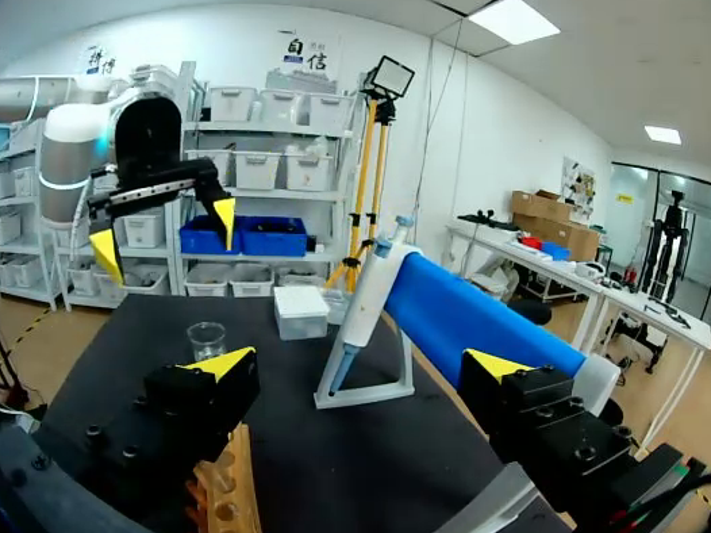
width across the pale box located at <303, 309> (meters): 0.11
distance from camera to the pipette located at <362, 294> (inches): 11
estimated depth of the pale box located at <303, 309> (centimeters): 57
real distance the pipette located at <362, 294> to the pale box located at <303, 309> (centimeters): 32
